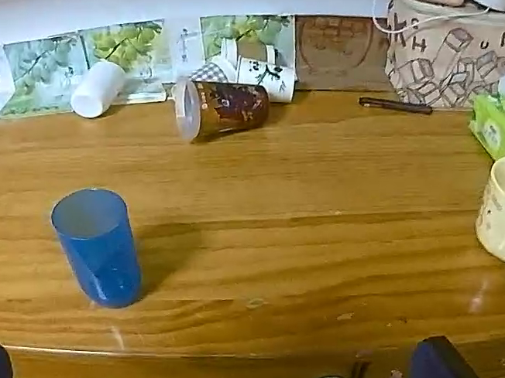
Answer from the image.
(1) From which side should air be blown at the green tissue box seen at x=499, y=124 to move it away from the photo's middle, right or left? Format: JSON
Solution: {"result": "left"}
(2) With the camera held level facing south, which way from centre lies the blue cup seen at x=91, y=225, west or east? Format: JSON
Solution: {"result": "east"}
